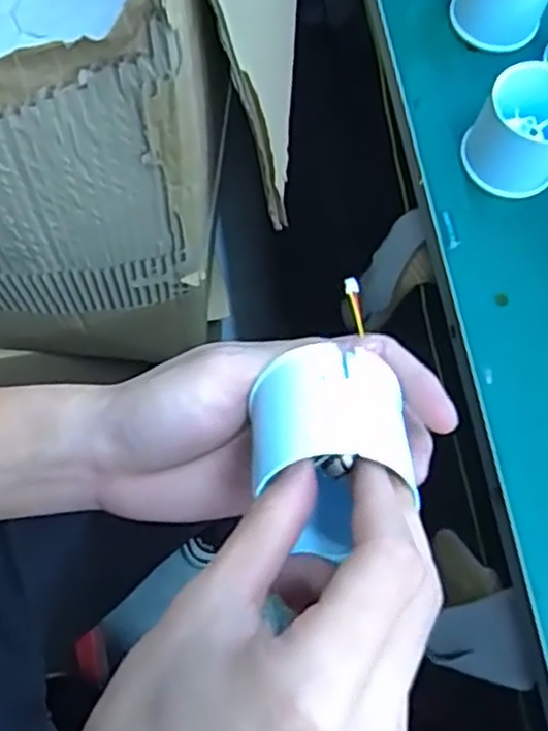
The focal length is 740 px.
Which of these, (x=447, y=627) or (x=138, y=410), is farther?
(x=447, y=627)

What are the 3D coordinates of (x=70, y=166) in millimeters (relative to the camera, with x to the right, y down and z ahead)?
(-103, -101, 368)

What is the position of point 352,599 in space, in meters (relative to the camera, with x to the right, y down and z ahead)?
(0.019, 0.058, 0.188)

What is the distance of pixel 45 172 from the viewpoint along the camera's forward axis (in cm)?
36.9

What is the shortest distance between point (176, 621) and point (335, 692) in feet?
0.18

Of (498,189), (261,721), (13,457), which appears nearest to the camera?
(261,721)

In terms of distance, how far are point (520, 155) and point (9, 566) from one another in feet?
1.26

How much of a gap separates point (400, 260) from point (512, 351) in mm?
205

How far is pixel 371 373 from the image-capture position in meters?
0.26

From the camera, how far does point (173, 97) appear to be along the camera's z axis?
31.8 centimetres

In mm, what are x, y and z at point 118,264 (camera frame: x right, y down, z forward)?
(-100, -65, 469)

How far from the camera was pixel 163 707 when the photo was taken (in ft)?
0.64

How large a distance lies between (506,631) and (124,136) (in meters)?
0.39

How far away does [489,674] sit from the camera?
0.51 meters

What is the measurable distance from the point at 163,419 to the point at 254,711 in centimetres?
11.6

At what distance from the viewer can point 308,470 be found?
227 millimetres

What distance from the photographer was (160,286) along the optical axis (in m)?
0.50

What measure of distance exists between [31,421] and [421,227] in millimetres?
381

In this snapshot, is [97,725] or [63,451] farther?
[63,451]

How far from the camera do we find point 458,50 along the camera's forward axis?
0.46m

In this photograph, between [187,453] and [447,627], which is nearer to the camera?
[187,453]

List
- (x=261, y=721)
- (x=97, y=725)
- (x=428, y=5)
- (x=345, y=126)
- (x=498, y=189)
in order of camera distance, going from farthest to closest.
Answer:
1. (x=345, y=126)
2. (x=428, y=5)
3. (x=498, y=189)
4. (x=97, y=725)
5. (x=261, y=721)

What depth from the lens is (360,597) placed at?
188mm
